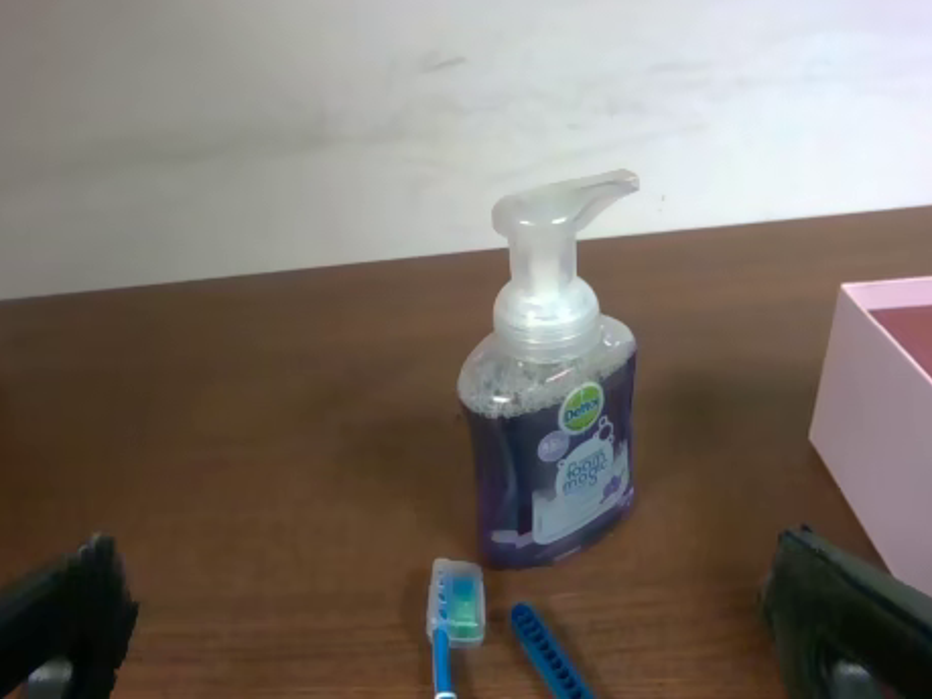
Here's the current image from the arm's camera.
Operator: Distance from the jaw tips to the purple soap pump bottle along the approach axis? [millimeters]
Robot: 152 millimeters
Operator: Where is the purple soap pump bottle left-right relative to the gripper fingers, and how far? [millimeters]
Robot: 37 millimeters right
